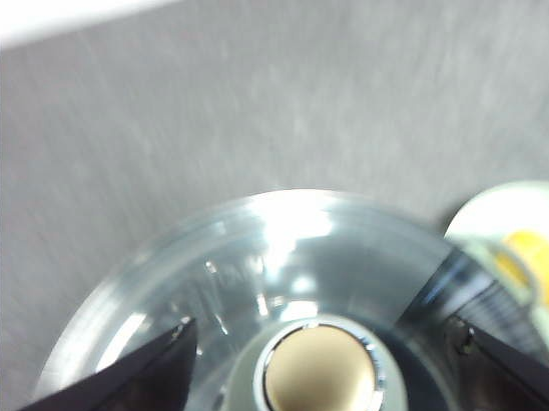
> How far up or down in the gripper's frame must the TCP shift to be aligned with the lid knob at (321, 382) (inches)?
down by 1.2
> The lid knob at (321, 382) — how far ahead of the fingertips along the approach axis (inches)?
0.6
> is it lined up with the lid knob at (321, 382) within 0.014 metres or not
No
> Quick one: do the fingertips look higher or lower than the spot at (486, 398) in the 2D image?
Higher
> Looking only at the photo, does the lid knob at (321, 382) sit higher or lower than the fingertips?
Lower
